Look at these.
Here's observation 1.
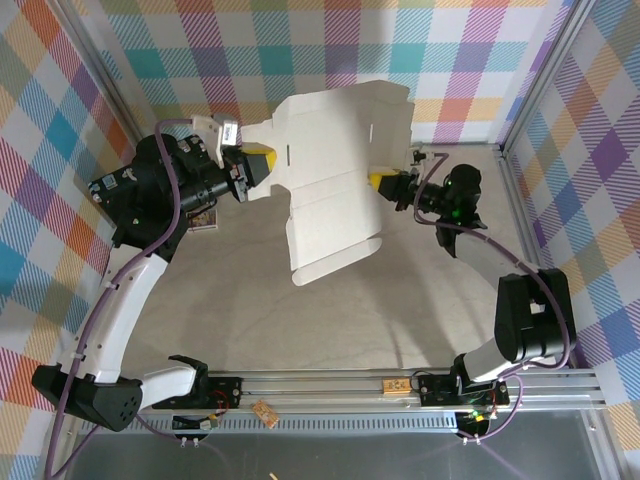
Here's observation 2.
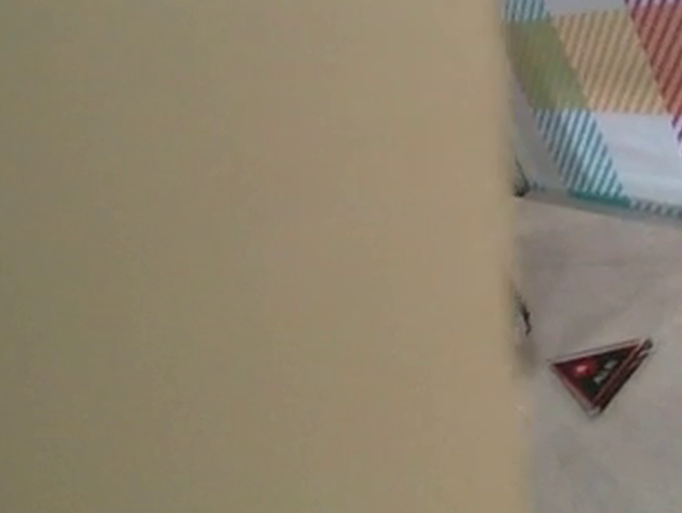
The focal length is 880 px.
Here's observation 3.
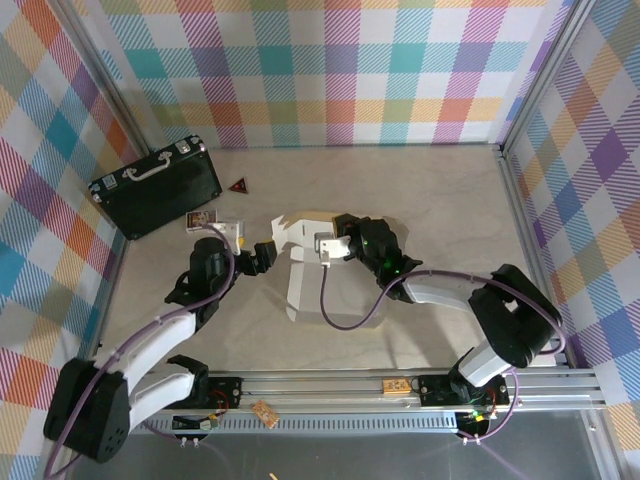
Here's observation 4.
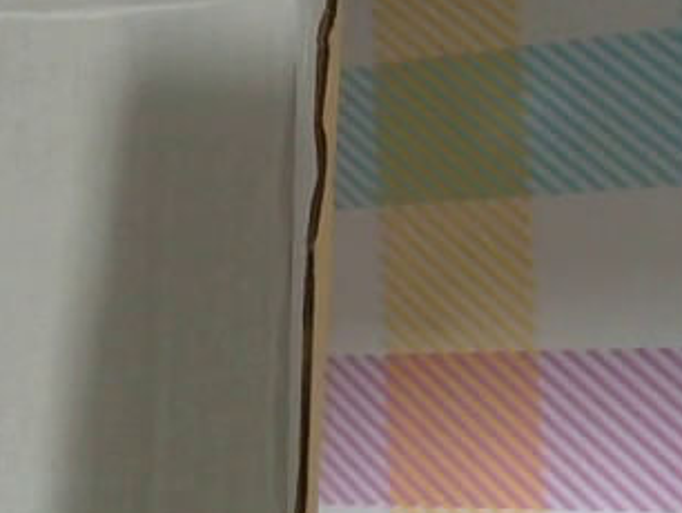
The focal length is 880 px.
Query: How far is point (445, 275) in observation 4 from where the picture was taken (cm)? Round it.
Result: 51 cm.
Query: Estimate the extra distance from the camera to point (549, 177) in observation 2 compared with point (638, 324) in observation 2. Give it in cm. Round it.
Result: 26 cm.
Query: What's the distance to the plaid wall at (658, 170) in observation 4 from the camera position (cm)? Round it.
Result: 49 cm.
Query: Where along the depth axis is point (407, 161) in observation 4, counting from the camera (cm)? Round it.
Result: 52 cm.
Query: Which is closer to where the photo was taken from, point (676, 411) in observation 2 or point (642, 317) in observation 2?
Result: Point (676, 411) in observation 2.
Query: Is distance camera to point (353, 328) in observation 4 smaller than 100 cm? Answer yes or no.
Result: Yes.
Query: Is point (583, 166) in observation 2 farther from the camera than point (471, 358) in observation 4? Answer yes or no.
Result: Yes.
